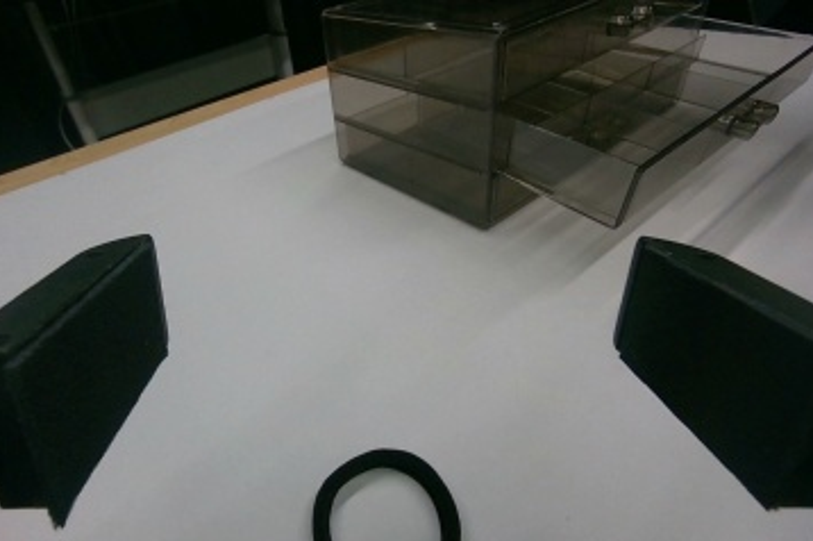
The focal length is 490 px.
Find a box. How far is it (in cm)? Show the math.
Position in the image: (441, 114)
Edges: (334, 114), (775, 114)
Apparent size = 775 - 334 = 441 px
Physical size ≈ 24.8 cm
Depth = focal length * physical size / apparent size = 490 * 24.8 / 441 = 27.6 cm
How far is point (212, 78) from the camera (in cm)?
185.1
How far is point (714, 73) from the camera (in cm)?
35.0
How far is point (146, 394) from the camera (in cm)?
21.3
